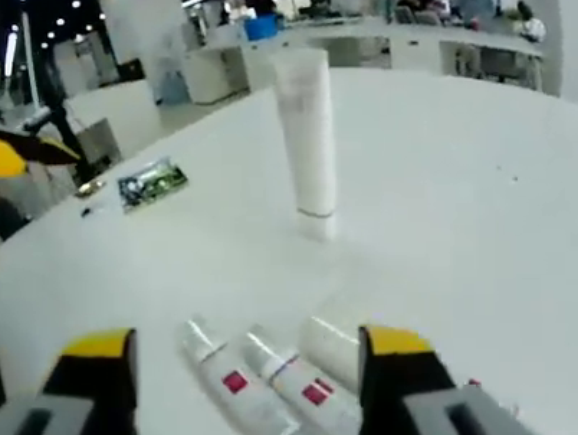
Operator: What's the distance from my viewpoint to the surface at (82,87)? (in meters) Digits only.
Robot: 4.134
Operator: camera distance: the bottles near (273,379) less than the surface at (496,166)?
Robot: Yes.
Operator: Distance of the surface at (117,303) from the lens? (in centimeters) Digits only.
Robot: 27.3
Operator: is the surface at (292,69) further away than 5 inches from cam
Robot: Yes.
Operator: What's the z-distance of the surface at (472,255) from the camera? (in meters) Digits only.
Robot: 0.257
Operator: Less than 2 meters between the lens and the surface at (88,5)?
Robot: No.
